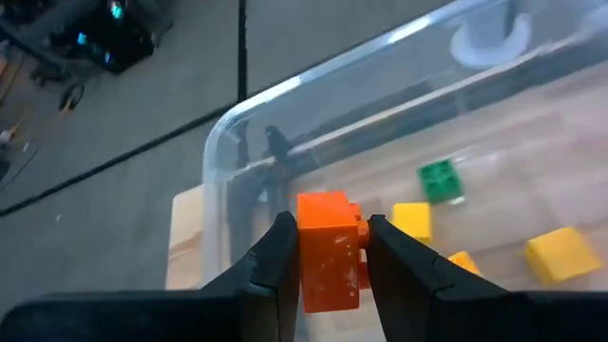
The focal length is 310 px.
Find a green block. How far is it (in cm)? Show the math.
Pixel: (438, 175)
Edge pixels: (434, 164), (447, 200)
Apparent size = √((447 - 434)² + (200 - 164)²) = 38 px
Physical size ≈ 3.5 cm
Depth = focal length · physical size / apparent size = 310 · 3.5 / 38 = 28.6 cm
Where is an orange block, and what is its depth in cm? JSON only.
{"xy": [328, 226], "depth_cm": 9.3}
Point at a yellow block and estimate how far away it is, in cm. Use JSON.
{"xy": [560, 256], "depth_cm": 21.0}
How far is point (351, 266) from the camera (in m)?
0.096
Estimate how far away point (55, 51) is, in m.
3.118
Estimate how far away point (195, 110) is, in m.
2.061
